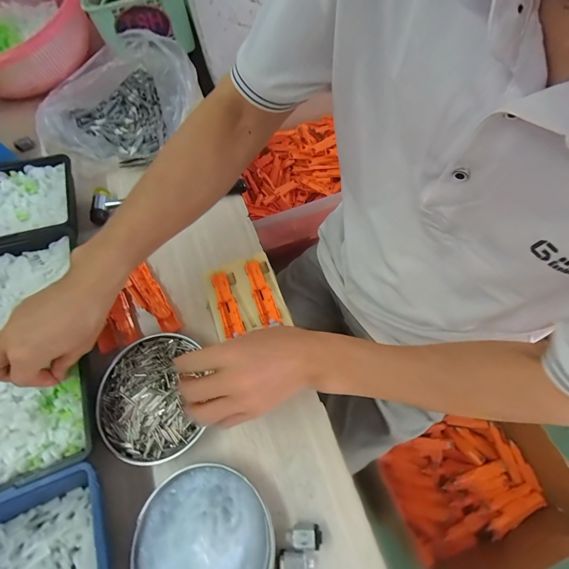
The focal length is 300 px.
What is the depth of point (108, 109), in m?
0.459
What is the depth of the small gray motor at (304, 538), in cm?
28.2
